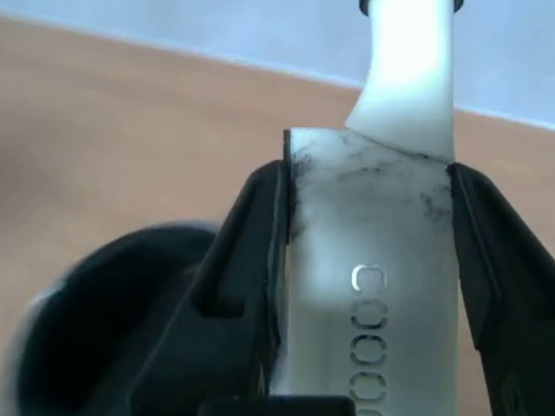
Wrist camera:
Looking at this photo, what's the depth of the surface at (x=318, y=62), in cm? 68.4 cm
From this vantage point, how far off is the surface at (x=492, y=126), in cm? 57.5 cm
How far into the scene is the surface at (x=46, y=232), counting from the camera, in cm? 61.1 cm
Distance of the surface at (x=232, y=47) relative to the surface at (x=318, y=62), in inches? 6.2 in
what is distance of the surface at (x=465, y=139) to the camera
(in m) 0.586 m
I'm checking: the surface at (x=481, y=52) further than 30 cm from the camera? yes
